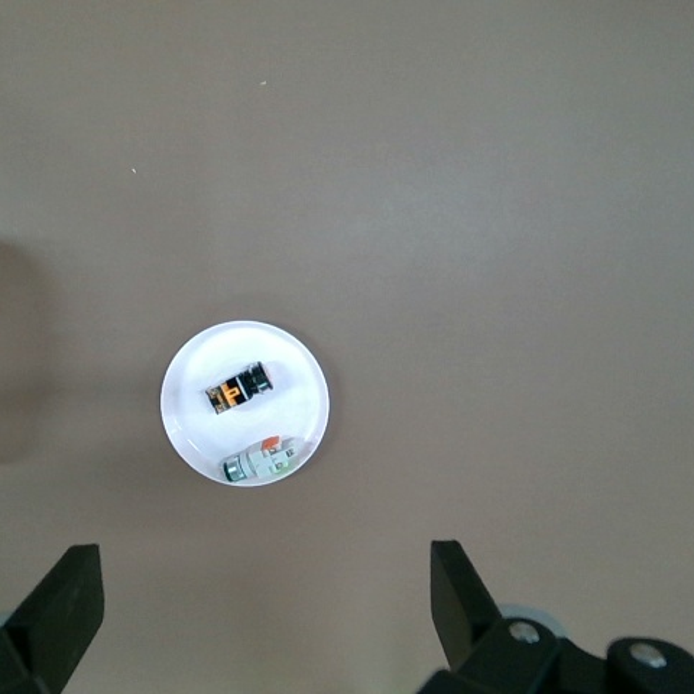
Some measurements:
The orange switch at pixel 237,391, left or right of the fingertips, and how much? Left: 53 mm
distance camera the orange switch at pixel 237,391 588 mm
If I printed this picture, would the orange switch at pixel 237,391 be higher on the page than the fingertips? Yes
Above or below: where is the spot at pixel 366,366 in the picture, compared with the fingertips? Above
